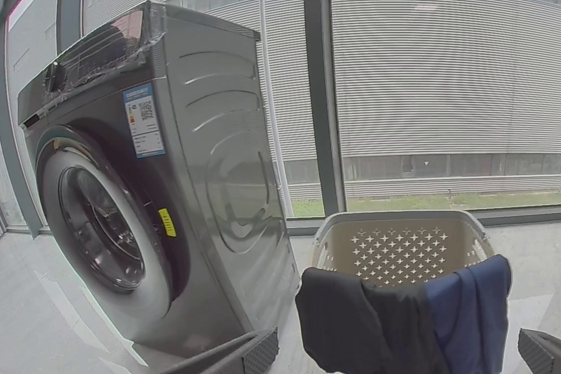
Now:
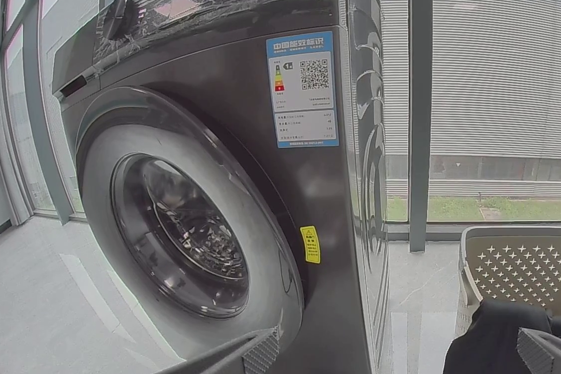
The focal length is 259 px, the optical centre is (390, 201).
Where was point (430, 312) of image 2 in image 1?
hidden
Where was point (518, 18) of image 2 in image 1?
[418, 17]
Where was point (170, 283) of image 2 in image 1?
[99, 260]
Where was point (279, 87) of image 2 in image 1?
[132, 120]
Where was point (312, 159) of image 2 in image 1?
[156, 164]
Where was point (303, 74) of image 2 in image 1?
[141, 111]
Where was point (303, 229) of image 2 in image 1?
[160, 211]
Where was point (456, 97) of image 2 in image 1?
[361, 97]
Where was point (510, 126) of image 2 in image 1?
[417, 120]
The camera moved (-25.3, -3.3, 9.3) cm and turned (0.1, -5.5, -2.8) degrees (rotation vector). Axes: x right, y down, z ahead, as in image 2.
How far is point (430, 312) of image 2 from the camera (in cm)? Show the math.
Match in image 1: hidden, so can't triangulate
Depth ≈ 77.9 cm
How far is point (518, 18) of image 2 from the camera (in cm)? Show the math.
Match in image 1: (418, 17)
Lens distortion: too large to triangulate
Depth ≈ 79.0 cm
